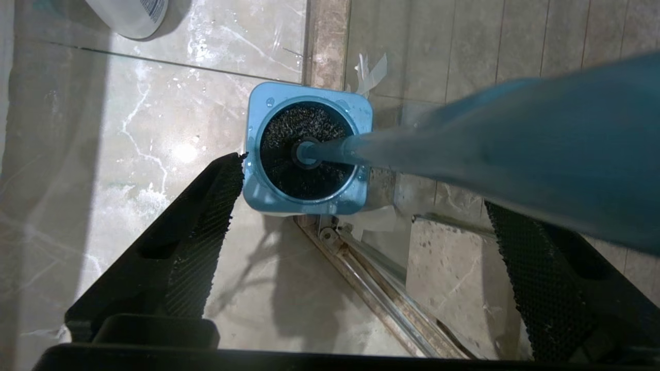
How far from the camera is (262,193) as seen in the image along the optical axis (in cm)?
23.8

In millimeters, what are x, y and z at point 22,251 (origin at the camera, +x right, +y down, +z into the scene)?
(-328, 74, 350)

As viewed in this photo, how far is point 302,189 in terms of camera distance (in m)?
0.25

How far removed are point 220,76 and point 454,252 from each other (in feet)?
1.06

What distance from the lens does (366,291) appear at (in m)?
0.43

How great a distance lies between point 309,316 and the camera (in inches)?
17.56

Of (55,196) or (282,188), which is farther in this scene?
(55,196)

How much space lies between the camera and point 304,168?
0.803 ft

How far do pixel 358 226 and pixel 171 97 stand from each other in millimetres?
256

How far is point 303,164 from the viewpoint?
243 mm

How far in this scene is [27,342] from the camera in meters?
0.36

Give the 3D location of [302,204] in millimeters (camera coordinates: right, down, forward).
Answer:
(-20, 15, 243)

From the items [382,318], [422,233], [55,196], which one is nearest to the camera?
[422,233]

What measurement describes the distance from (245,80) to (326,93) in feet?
0.60

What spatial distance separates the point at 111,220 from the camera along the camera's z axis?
0.37 m

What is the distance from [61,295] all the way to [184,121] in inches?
9.33

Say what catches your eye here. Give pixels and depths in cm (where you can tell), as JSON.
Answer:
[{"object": "toilet brush", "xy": [463, 149]}, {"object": "holder", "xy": [260, 195], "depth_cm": 23.7}]

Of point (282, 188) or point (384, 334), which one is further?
point (384, 334)
